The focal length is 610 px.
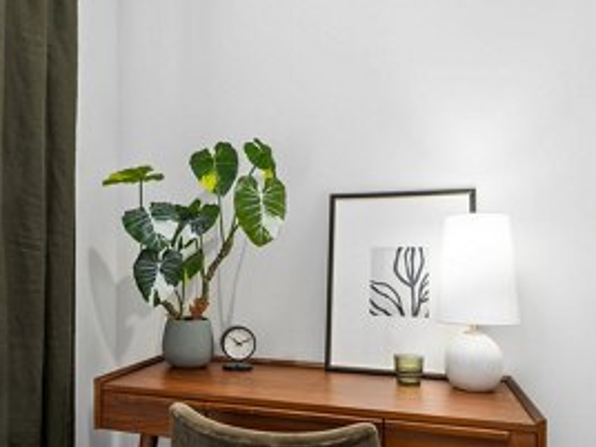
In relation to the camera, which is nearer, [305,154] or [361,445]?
[361,445]

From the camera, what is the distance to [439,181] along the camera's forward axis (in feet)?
7.01

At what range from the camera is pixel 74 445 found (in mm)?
1950

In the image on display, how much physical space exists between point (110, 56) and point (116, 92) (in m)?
0.14

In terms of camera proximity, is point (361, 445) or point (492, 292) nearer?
point (361, 445)

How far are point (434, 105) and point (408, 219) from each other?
0.39 meters

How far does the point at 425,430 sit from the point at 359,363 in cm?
57

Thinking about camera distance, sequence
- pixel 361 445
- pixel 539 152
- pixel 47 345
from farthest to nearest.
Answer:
pixel 539 152
pixel 47 345
pixel 361 445

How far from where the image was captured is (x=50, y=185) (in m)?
1.80

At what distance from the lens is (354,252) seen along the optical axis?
2.14 meters

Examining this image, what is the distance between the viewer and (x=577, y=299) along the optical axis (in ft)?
6.60

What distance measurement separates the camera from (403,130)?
7.19ft

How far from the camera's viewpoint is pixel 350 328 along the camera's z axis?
6.88 ft

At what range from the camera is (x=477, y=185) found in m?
2.11

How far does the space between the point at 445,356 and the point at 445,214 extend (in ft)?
1.54

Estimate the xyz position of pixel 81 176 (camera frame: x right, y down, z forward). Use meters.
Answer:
(-0.80, -0.17, 2.17)

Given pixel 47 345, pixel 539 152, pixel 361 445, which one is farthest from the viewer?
pixel 539 152

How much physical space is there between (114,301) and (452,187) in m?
1.32

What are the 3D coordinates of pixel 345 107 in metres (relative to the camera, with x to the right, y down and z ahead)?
(0.15, -0.39, 2.25)

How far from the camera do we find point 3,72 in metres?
1.58

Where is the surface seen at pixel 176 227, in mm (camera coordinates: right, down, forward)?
(-396, 18, 1938)

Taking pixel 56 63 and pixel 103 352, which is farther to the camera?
pixel 103 352

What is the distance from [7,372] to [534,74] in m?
1.83
